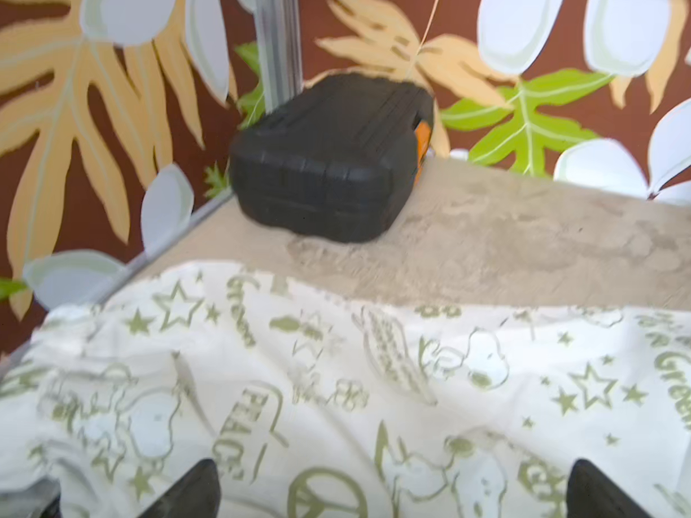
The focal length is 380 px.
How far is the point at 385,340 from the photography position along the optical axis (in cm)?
22.0

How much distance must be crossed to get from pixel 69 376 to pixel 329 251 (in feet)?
0.58

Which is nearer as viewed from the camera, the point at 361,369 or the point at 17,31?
the point at 361,369

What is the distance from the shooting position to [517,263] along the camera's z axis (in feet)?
0.99

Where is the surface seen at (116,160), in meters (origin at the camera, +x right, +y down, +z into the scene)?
(-0.184, -0.075, 0.339)

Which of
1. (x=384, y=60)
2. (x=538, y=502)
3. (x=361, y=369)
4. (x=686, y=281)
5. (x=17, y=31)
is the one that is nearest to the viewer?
(x=538, y=502)

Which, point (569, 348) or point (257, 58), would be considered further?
point (257, 58)

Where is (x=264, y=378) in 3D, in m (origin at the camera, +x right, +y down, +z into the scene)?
(-0.037, 0.054, 0.186)

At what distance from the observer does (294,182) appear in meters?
0.29

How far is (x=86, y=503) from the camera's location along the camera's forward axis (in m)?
0.17

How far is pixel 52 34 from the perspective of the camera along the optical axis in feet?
0.91

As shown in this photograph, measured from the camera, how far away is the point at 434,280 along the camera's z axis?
0.29 metres

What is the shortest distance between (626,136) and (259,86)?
17.35 inches

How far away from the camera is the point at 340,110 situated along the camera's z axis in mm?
368

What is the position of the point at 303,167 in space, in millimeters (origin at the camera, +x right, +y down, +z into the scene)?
(-29, -63, 289)

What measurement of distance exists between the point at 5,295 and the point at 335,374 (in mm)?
251

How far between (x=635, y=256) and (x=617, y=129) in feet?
0.56

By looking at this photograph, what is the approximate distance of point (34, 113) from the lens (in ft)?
0.91

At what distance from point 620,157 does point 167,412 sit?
496 millimetres

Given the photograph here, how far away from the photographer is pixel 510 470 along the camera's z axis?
0.475 ft

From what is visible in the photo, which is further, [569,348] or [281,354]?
[569,348]

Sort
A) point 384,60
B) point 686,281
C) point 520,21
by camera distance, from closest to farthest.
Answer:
1. point 686,281
2. point 520,21
3. point 384,60

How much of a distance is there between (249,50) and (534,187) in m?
0.36
